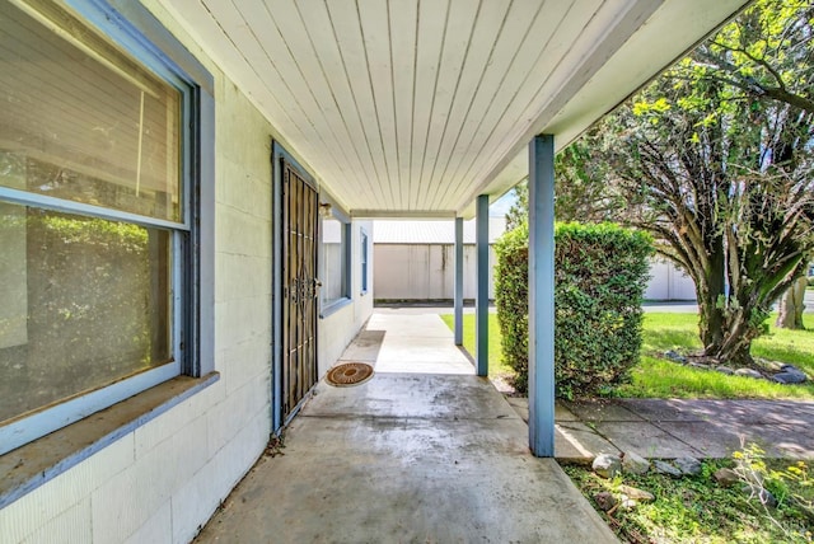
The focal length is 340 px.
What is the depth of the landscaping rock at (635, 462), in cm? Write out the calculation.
Edge pixels: (621, 464), (650, 464)
Physical span ≈ 20.8 cm
Apparent span = 650 − 621 = 29 px
Distance = focal length × physical span / apparent span = 340 × 20.8 / 29 = 243.9 cm
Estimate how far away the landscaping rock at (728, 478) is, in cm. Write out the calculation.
Edge pixels: (713, 476), (739, 477)
Physical span ≈ 17.1 cm
Apparent span = √((739 − 713)² + (477 − 476)²) = 26 px
Distance = focal length × physical span / apparent span = 340 × 17.1 / 26 = 223.6 cm
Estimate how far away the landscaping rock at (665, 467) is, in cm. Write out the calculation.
Edge pixels: (652, 465), (681, 471)
Physical span ≈ 21.1 cm
Apparent span = √((681 − 652)² + (471 − 465)²) = 30 px
Distance = focal length × physical span / apparent span = 340 × 21.1 / 30 = 239.1 cm
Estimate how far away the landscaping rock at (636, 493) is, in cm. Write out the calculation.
Edge pixels: (619, 488), (654, 499)
Physical span ≈ 22.8 cm
Apparent span = √((654 − 619)² + (499 − 488)²) = 37 px
Distance = focal length × physical span / apparent span = 340 × 22.8 / 37 = 209.5 cm
